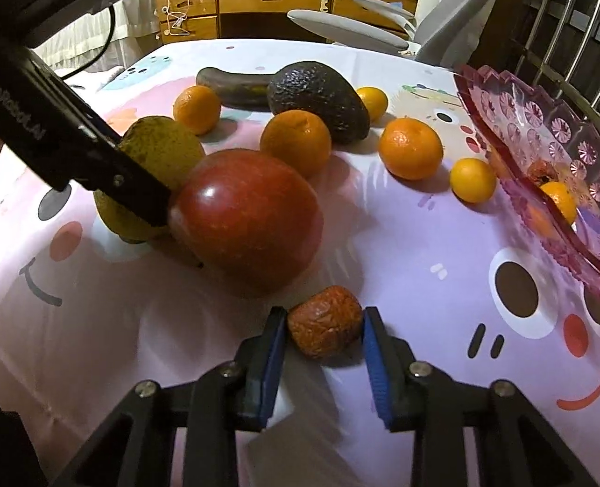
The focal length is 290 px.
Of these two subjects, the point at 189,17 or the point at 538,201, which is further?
the point at 189,17

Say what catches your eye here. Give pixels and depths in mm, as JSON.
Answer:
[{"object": "wooden dresser", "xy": [276, 5], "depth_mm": 871}, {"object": "grey chair", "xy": [453, 12], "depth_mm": 355}, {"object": "red apple", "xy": [248, 218], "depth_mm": 94}, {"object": "wrinkled brown-red fruit", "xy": [325, 327], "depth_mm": 107}]

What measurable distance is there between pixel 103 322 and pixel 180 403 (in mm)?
98

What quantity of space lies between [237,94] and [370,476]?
281 mm

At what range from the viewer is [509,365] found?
0.117m

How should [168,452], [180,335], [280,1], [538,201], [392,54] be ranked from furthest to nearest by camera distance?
1. [280,1]
2. [392,54]
3. [180,335]
4. [538,201]
5. [168,452]

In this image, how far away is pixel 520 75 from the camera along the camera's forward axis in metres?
0.517

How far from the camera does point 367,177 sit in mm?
191

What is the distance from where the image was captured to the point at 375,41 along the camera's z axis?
39.9 centimetres

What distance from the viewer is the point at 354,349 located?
127 mm

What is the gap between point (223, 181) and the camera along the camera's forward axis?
97 mm

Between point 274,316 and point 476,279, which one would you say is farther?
point 476,279

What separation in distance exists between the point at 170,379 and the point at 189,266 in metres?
0.062

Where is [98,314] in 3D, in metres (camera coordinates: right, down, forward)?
(-0.116, 0.040, 0.130)

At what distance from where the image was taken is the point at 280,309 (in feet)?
0.387

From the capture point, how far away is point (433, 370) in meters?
0.071

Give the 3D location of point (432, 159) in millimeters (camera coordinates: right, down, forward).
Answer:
(86, -55, 167)

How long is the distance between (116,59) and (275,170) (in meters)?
1.623
